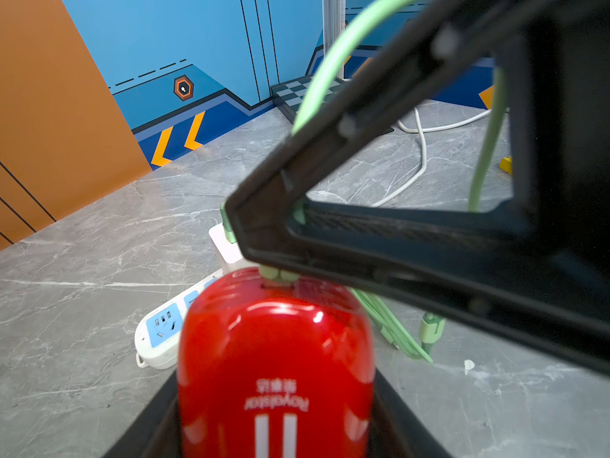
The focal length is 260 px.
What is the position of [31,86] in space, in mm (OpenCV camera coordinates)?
(-429, -209, 352)

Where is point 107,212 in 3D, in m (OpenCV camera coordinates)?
(-0.359, -0.029, 0.429)

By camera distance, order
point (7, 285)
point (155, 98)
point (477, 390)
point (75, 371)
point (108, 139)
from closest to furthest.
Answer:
1. point (477, 390)
2. point (75, 371)
3. point (7, 285)
4. point (108, 139)
5. point (155, 98)

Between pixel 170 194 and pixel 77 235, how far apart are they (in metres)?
0.16

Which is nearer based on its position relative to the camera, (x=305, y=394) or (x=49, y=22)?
(x=305, y=394)

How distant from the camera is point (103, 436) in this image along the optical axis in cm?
21.1

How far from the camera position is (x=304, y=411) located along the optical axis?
0.06 metres

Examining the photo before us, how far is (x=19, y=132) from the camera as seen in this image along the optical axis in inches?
14.28

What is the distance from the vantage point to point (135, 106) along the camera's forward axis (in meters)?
0.47

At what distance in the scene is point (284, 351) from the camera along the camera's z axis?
0.201 feet

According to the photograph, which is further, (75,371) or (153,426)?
(75,371)

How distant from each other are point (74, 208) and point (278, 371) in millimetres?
604

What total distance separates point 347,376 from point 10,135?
1.928 ft

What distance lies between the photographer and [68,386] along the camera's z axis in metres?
0.24

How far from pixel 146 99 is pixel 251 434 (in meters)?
0.59

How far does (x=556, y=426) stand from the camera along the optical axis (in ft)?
0.69

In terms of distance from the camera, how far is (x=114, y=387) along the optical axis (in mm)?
236
